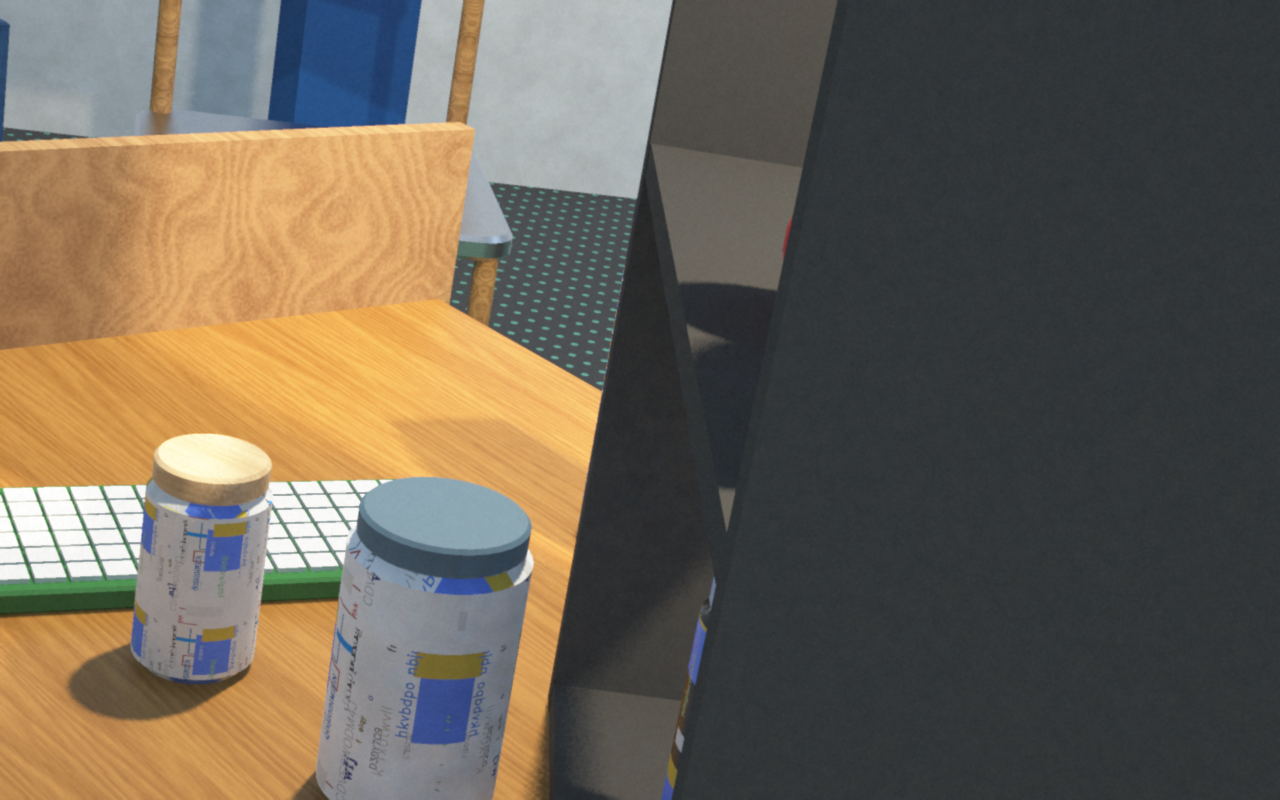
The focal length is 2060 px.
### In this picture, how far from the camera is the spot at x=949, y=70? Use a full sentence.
Seen from the camera, the spot at x=949, y=70 lies at a depth of 51.3cm.

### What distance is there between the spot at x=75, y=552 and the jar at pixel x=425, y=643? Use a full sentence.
Between the spot at x=75, y=552 and the jar at pixel x=425, y=643, the distance is 30.0cm.

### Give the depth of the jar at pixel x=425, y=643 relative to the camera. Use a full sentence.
From the look of it, the jar at pixel x=425, y=643 is 92.4cm from the camera.

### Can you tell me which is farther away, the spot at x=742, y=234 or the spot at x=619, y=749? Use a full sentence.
From the camera's viewpoint, the farther of the spot at x=742, y=234 and the spot at x=619, y=749 is the spot at x=619, y=749.

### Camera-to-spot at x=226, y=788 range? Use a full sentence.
The estimated depth of the spot at x=226, y=788 from the camera is 97.5cm.

